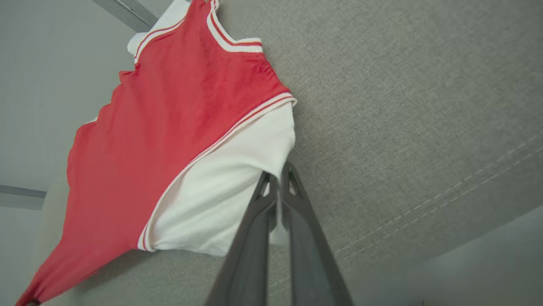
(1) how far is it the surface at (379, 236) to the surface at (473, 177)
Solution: 6.2cm
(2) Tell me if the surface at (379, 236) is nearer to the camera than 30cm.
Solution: Yes
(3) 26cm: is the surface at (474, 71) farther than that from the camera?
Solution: No
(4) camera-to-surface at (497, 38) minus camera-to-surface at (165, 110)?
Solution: -11.1cm
